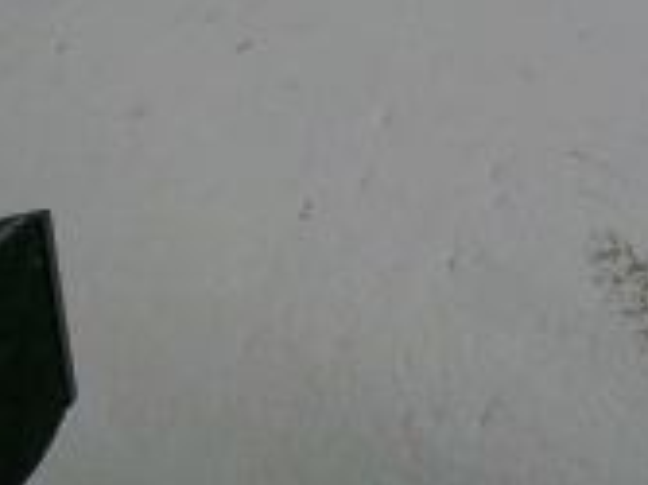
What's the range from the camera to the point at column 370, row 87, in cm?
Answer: 19.8 cm.
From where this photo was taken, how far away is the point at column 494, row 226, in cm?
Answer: The camera is 17.2 cm from the point at column 494, row 226.
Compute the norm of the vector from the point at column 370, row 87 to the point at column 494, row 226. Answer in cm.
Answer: roughly 4.9 cm
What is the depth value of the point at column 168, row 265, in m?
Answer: 0.166 m or so.
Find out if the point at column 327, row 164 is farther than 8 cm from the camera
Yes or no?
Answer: Yes.
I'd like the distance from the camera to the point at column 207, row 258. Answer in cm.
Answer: It's roughly 16.8 cm from the lens.
